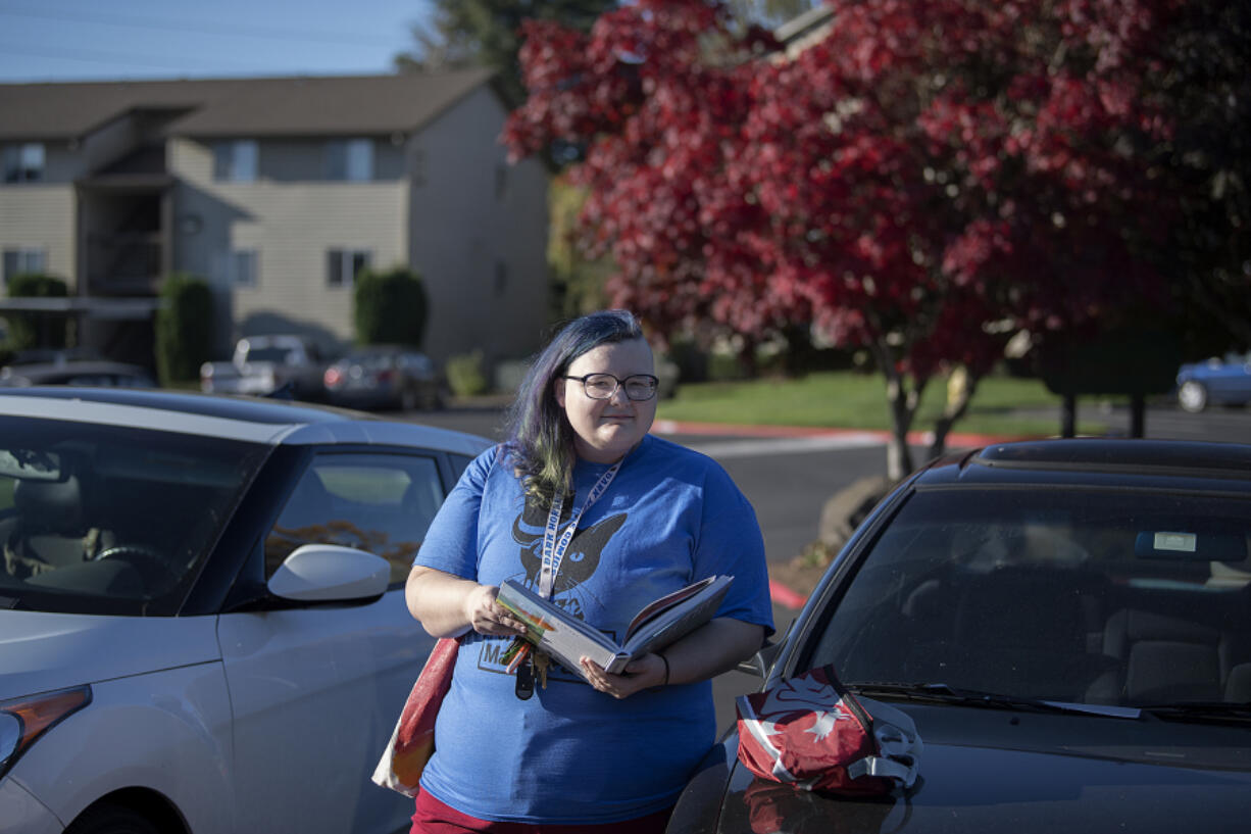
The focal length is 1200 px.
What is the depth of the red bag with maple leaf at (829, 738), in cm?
242.6
